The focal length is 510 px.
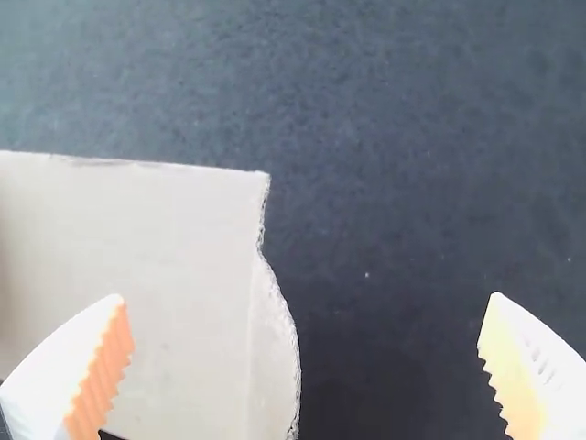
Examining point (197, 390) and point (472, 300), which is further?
point (472, 300)

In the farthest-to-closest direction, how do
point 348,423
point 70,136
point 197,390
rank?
point 70,136
point 348,423
point 197,390

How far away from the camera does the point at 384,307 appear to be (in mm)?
287

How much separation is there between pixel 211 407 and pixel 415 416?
132 mm

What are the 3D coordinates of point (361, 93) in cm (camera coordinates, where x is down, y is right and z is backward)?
(-9.2, 4.1, -32.4)

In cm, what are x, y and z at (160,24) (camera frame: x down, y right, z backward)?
(-17.4, -11.7, -37.7)

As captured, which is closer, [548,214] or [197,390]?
[197,390]

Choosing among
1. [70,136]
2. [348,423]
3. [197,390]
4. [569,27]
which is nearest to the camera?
[197,390]

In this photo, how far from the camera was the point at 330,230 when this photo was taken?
12.00 inches

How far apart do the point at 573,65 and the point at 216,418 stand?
0.327 meters

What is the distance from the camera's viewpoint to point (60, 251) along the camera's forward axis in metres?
0.205

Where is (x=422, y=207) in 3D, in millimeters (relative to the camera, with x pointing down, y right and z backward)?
(-14, 74, -297)

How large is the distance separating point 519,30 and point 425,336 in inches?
9.16

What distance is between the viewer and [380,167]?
30.9 centimetres

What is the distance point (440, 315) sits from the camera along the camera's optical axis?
279mm

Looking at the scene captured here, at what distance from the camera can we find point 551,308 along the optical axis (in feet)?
0.871

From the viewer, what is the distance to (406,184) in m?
0.303

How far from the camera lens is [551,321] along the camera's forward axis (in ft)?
0.865

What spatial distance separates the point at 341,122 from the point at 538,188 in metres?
0.136

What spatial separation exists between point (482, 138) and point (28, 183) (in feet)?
0.871

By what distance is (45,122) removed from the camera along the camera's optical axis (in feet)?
1.236

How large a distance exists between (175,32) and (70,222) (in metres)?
0.231

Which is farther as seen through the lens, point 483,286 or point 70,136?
point 70,136
